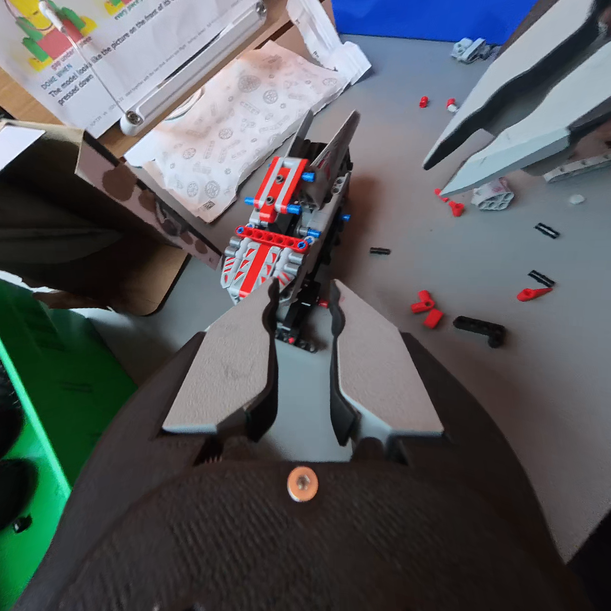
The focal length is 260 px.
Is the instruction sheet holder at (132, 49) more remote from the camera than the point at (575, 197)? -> Yes
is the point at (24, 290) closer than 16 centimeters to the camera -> No
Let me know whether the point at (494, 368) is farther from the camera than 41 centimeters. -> No
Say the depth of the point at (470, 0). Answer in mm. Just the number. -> 266
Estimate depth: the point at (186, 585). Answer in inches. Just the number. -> 1.5
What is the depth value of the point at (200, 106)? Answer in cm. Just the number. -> 33.1
